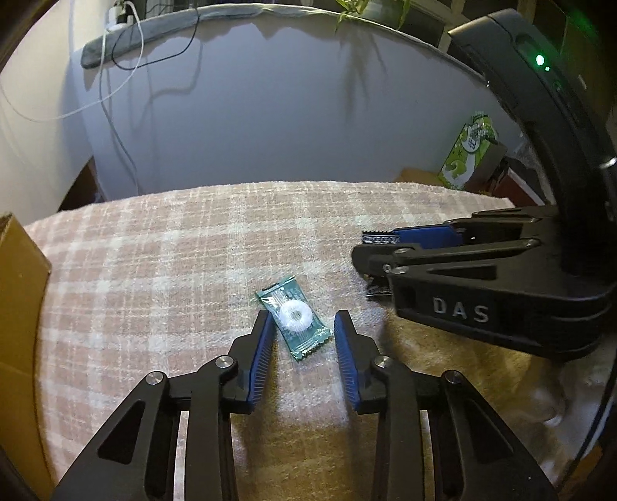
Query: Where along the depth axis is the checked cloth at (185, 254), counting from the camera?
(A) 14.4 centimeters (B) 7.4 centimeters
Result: A
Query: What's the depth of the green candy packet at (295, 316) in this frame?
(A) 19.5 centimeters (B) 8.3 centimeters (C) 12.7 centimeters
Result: C
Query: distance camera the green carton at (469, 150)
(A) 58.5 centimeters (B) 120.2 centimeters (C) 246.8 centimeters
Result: A
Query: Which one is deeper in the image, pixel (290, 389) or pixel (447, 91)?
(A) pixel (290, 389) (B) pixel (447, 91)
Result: B
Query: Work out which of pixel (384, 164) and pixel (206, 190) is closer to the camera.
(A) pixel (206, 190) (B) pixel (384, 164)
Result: A
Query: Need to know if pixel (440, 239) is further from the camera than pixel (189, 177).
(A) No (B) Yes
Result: A
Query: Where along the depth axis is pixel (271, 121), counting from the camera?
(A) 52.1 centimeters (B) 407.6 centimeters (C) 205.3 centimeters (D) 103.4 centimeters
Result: A
